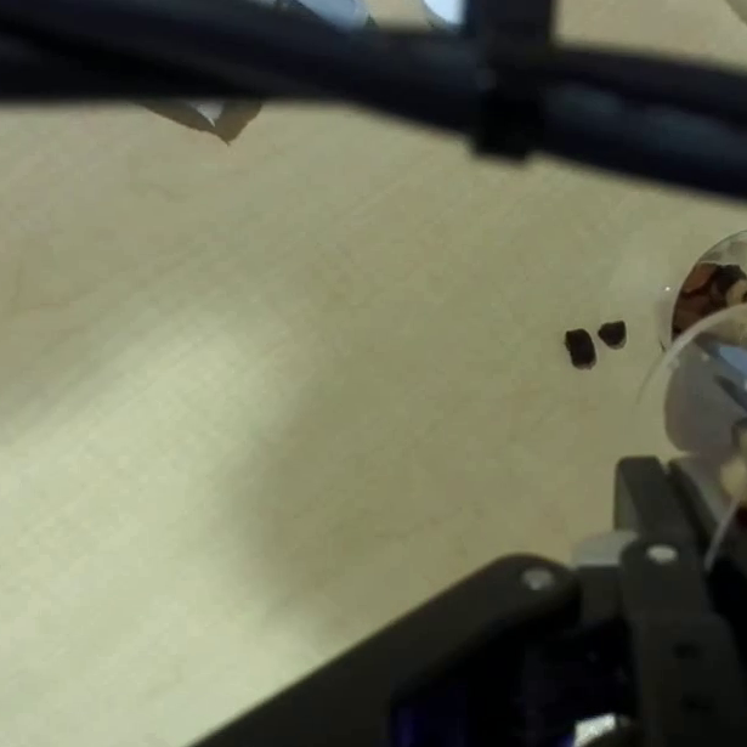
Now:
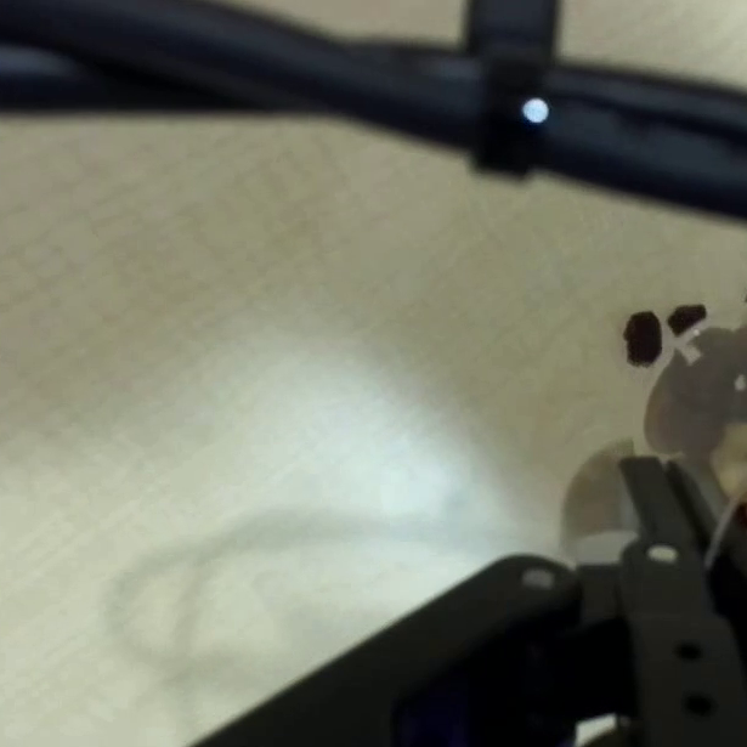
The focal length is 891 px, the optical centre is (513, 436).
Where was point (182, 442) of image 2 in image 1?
[281, 448]
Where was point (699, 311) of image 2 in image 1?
[620, 326]
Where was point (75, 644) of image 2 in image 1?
[229, 582]
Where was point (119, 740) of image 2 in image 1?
[260, 649]
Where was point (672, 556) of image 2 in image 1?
on the gripper
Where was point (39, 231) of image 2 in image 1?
[193, 329]
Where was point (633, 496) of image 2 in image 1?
on the gripper
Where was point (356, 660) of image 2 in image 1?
on the gripper
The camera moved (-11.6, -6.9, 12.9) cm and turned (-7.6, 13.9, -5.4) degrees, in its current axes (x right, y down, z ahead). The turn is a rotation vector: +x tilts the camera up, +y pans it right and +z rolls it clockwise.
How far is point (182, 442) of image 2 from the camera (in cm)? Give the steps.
In image 1: (281, 448)
Lens distortion: small
Corrected for the turn = (281, 448) rotated by (7.6, -13.9, 5.4) degrees = (32, 289)
Parallax in y = 289 − 442 = -153 px
Pixels from centre = 289 − 436 = -147 px
Depth = (focal length × move down − pixels from centre × move ahead) ÷ parallax = (891 × (-6.9) − (-147) × 12.9) ÷ (-153) = (-6147.9 − (-1896.3)) ÷ (-153) = -4251.6 ÷ (-153) = 27.8 cm
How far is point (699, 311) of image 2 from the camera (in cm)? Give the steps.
In image 1: (620, 326)
Lens distortion: small
Corrected for the turn = (620, 326) rotated by (7.6, -13.9, 5.4) degrees = (419, 204)
Parallax in x = 419 − 699 = -280 px
Pixels from centre = 419 − 513 = -94 px
Depth = (focal length × move right − pixels from centre × move ahead) ÷ parallax = (891 × (-11.6) − (-94) × 12.9) ÷ (-280) = (-10335.6 − (-1212.6)) ÷ (-280) = -9123 ÷ (-280) = 32.6 cm
